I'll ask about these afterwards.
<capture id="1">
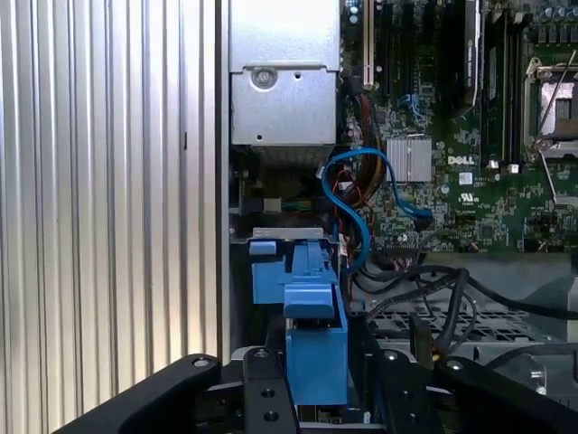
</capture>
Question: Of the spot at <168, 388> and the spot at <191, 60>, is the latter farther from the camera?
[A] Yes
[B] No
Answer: [A] Yes

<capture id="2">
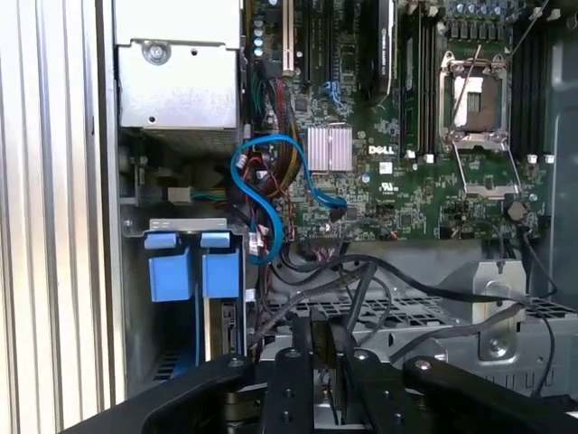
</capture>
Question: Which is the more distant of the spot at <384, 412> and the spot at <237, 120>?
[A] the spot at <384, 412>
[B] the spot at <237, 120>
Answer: [B] the spot at <237, 120>

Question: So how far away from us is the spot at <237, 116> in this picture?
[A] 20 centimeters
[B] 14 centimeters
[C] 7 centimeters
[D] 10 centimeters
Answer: [A] 20 centimeters

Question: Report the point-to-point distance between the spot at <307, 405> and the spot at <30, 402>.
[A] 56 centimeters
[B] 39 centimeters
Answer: [B] 39 centimeters

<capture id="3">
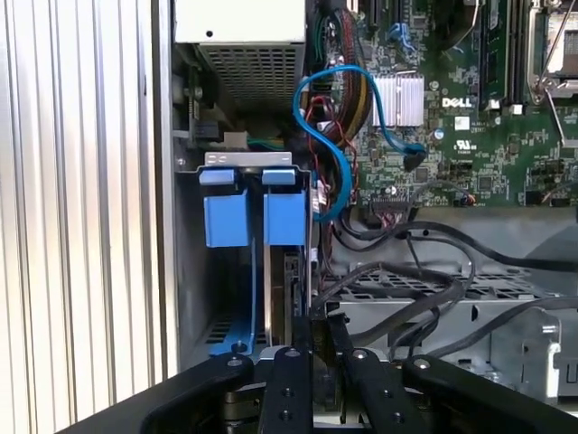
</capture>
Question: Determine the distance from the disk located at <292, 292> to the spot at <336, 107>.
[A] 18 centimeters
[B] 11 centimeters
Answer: [A] 18 centimeters

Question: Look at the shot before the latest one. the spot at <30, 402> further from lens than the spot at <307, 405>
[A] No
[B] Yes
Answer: [B] Yes

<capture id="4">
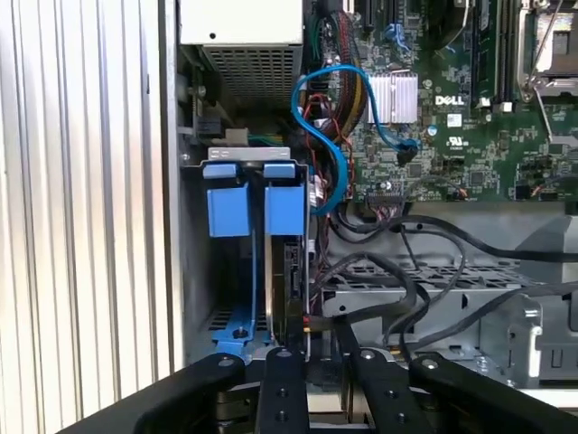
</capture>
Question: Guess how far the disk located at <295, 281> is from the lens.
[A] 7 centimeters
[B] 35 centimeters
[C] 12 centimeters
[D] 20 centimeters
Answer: [D] 20 centimeters

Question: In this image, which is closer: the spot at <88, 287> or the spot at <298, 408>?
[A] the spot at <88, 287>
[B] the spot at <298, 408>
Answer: [B] the spot at <298, 408>

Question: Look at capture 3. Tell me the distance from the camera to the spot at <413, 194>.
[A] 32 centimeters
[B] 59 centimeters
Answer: [A] 32 centimeters

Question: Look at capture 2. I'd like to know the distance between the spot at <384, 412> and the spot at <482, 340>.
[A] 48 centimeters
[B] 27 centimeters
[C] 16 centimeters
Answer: [B] 27 centimeters

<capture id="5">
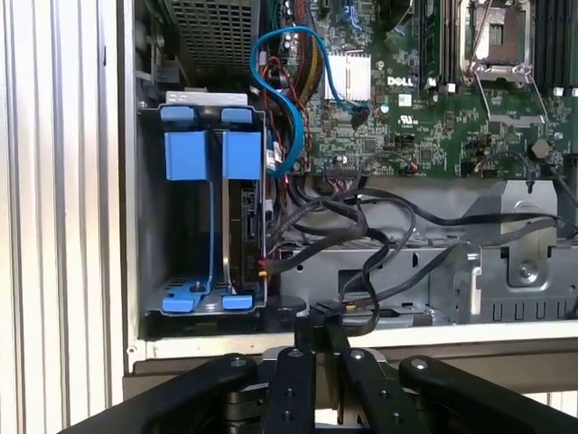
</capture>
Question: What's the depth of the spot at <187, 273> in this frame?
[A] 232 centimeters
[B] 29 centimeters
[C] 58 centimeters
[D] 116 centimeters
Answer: [B] 29 centimeters

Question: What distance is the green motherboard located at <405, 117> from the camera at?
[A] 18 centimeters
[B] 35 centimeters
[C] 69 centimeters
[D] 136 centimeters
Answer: [B] 35 centimeters

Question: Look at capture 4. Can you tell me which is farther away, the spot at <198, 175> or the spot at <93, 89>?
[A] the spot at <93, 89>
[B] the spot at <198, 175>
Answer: [A] the spot at <93, 89>

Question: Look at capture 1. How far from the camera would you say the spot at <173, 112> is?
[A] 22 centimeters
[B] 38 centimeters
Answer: [B] 38 centimeters

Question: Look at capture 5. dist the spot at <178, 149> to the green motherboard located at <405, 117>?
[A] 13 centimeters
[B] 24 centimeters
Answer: [B] 24 centimeters

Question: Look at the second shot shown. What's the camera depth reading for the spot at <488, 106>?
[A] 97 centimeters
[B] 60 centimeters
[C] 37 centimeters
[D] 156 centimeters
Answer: [C] 37 centimeters

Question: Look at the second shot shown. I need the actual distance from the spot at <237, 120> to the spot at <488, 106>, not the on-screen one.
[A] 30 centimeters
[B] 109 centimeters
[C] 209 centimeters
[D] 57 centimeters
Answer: [A] 30 centimeters

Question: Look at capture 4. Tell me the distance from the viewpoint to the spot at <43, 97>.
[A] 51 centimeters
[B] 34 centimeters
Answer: [B] 34 centimeters

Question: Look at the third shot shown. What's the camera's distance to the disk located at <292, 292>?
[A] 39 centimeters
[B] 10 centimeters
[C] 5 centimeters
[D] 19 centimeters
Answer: [D] 19 centimeters

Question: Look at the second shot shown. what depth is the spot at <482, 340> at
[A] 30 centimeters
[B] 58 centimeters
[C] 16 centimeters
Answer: [A] 30 centimeters

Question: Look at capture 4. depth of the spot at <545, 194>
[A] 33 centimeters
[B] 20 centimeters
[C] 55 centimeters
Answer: [A] 33 centimeters

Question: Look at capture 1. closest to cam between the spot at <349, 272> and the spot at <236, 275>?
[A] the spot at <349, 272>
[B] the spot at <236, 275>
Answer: [B] the spot at <236, 275>

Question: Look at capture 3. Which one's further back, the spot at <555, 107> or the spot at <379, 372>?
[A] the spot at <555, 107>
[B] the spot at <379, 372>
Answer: [A] the spot at <555, 107>

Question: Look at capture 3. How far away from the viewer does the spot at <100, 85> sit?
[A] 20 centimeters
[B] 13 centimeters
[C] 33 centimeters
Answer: [C] 33 centimeters

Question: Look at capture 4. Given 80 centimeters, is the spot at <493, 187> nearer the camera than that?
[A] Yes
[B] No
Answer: [A] Yes

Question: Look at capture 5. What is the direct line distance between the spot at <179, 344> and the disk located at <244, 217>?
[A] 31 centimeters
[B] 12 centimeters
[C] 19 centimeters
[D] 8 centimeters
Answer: [D] 8 centimeters

